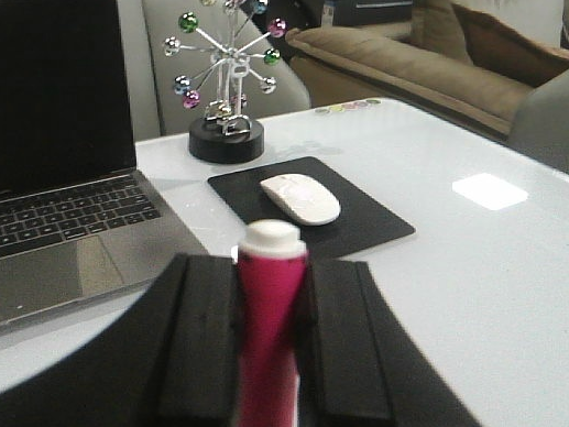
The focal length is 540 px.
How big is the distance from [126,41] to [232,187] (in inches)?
16.01

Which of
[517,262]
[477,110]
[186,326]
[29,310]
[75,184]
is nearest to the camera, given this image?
[186,326]

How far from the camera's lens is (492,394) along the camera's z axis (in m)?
0.417

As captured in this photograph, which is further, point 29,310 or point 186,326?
point 29,310

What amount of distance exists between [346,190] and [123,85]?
0.968 feet

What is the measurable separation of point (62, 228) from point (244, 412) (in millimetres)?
483

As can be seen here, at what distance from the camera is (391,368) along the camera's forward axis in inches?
3.29

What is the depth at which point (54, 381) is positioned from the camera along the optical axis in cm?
7.3

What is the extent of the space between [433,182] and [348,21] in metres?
1.390

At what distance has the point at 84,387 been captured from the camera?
72 mm

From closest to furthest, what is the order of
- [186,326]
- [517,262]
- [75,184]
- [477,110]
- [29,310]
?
1. [186,326]
2. [29,310]
3. [517,262]
4. [75,184]
5. [477,110]

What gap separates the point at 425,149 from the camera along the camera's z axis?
798 millimetres

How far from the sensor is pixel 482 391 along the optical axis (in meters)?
0.418

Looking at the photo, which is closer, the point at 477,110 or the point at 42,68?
the point at 42,68

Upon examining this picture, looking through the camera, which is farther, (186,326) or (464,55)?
(464,55)

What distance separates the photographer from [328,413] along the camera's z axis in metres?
0.075

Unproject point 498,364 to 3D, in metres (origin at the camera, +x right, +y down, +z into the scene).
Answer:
(0.168, 0.118, 0.442)

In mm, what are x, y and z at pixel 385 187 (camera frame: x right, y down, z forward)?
(128, -33, 686)

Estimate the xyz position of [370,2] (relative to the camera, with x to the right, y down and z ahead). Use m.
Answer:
(0.316, -0.774, 1.950)

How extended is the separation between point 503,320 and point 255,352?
1.402ft

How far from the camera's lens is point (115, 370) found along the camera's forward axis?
0.077 m

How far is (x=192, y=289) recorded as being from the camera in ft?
0.335

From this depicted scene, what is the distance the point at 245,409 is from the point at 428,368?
1.85 inches
